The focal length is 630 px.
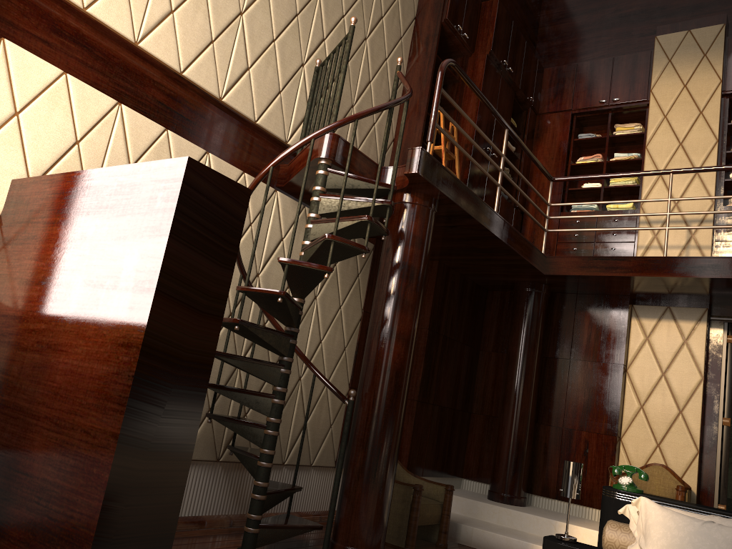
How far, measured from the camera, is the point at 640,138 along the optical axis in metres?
6.24

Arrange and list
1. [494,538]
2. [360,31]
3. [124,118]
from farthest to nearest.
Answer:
[360,31], [494,538], [124,118]

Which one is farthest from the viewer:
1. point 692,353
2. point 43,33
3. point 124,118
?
point 692,353

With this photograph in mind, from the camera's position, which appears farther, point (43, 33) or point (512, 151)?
point (512, 151)

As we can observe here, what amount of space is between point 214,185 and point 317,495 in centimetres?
310

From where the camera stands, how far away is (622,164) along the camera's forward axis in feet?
20.5

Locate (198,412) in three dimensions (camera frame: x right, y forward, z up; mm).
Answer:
(-577, 2182, -476)

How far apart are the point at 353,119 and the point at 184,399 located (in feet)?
6.06

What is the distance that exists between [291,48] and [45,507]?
3254 millimetres

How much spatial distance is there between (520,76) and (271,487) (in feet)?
15.4

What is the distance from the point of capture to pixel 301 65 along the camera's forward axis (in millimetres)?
4394

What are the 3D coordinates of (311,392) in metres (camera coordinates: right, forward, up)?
(-0.33, 3.87, -0.72)

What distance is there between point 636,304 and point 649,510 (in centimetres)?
334

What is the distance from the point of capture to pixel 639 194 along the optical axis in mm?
5979

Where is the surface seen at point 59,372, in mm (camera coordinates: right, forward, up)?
(-1067, 2209, -342)

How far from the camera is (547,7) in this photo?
743 centimetres

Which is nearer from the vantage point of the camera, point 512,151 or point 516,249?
point 516,249

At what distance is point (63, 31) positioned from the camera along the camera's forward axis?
10.2ft

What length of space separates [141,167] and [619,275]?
3.95 m

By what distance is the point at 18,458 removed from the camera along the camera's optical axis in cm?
220

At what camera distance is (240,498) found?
403cm

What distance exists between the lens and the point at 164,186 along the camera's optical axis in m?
2.16

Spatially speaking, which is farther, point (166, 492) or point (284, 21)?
point (284, 21)
